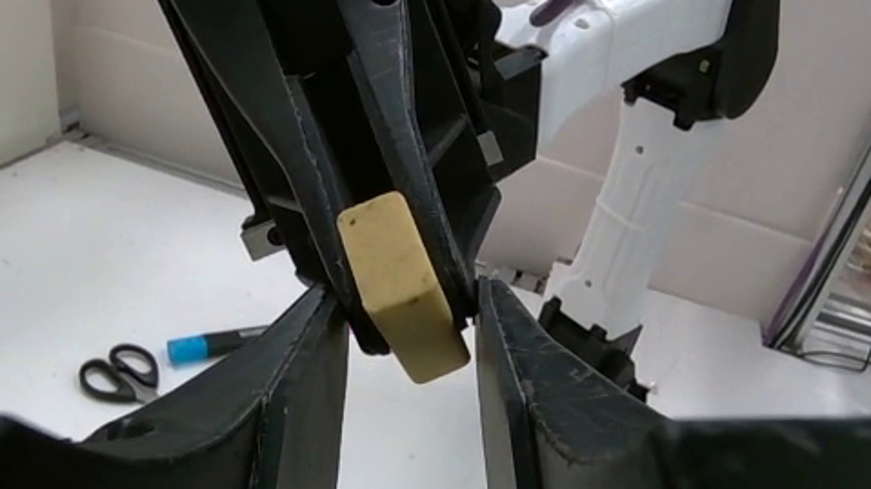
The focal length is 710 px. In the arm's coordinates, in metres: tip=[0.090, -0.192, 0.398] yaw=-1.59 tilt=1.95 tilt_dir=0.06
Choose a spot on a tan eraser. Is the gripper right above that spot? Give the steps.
Tan eraser: pixel (397, 284)
Spot straight below the gripper: (413, 291)
Gap right in the picture ≈ -0.005 m
Gap up in the picture ≈ -0.026 m
Picture right, in the arm's axes = (cos(yaw), sin(yaw)) = (cos(-1.59), sin(-1.59)) = (-0.019, -1.000)
Picture up, in the arm's axes = (-sin(yaw), cos(yaw)) = (1.000, -0.019)
Move = gap right · picture right + gap up · picture up = -0.005 · (-0.019, -1.000) + (-0.026) · (1.000, -0.019) = (-0.026, 0.005) m
New position = tip + move = (0.090, -0.192) + (-0.026, 0.005) = (0.064, -0.187) m
Distance to move = √((-0.026)² + 0.005²) = 0.026 m
Lined up (within 0.02 m)? 0.026 ≥ 0.02, so no
